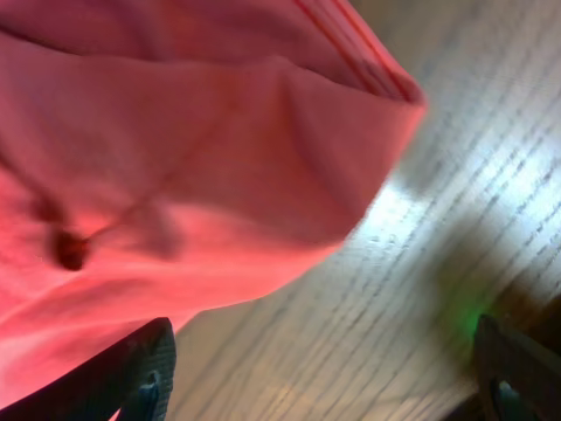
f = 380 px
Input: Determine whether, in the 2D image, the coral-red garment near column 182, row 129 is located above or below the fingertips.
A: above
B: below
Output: A
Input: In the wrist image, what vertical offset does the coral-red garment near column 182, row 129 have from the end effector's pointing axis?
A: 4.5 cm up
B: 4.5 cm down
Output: A
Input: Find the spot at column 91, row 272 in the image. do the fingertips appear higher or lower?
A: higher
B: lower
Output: B
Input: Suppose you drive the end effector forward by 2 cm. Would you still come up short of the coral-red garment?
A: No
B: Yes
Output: B
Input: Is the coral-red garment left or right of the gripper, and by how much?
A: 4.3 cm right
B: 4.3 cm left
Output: B
